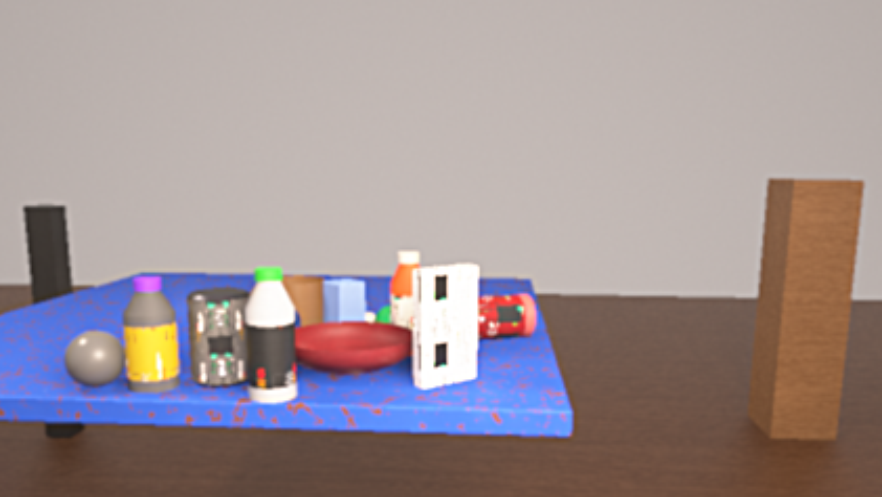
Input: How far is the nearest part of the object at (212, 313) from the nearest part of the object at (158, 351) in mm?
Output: 13
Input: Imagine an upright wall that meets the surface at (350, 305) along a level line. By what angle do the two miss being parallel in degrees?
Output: 0
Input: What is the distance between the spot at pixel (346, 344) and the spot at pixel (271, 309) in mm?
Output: 231
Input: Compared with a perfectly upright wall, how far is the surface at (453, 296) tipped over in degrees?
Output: 0
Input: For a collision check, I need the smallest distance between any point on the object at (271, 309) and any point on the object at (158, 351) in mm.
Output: 97
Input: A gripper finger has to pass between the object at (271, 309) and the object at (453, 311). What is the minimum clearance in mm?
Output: 138
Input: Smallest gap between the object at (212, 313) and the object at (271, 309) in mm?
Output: 33
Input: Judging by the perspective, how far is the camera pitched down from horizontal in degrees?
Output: 6
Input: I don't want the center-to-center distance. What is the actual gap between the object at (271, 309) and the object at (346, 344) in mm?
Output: 23
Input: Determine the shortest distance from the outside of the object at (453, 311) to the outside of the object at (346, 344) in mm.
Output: 26
